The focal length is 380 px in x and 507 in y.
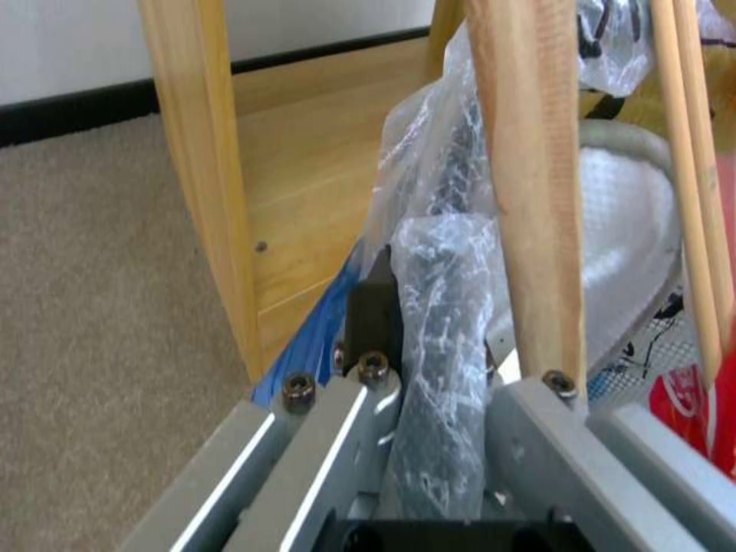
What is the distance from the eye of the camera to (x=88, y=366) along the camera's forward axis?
18.24 inches

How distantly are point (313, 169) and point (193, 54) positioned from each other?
0.24m

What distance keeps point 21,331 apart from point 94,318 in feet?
0.28

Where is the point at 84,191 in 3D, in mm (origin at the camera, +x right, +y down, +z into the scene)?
(-469, -110, 618)

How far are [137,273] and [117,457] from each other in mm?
220

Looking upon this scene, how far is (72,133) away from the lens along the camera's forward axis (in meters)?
0.65

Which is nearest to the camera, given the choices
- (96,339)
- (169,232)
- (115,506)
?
(115,506)

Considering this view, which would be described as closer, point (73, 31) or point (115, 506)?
point (115, 506)

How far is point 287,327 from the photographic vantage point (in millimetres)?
432

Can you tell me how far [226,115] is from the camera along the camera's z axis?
0.995 feet

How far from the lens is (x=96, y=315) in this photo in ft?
1.65

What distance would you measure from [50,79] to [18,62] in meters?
0.04

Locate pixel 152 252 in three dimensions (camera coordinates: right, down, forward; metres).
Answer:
(-0.329, -0.031, 0.573)

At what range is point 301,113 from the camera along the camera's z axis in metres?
0.61

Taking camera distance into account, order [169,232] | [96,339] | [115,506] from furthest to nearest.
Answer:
[169,232] → [96,339] → [115,506]

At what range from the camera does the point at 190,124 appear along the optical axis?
1.296ft

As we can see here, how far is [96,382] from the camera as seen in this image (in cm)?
45.2

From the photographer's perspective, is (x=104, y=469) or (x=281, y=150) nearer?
(x=104, y=469)

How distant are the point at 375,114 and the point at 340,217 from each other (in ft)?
0.70

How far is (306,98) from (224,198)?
1.119ft

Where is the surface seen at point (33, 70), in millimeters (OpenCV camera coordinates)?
(-522, -245, 583)

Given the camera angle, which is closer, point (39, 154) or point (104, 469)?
point (104, 469)

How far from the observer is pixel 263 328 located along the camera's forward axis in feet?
1.37
